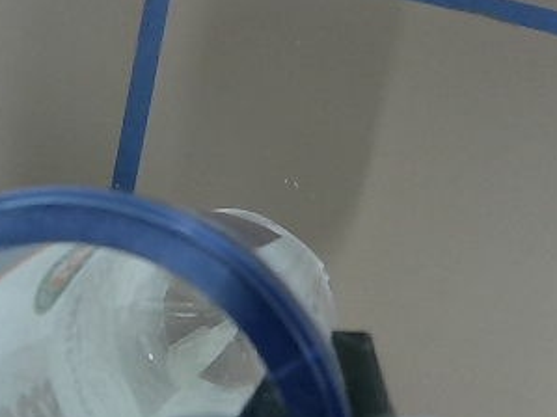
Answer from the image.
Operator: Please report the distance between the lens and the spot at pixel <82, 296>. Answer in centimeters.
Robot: 20.6 cm
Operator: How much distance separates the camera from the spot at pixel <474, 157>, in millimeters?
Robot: 385 mm
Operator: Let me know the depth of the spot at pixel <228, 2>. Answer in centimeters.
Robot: 35.0 cm
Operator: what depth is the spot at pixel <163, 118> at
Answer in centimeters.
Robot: 35.5 cm
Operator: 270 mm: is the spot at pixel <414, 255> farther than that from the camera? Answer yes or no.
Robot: yes
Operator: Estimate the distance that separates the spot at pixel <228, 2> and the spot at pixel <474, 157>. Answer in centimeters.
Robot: 12.8 cm
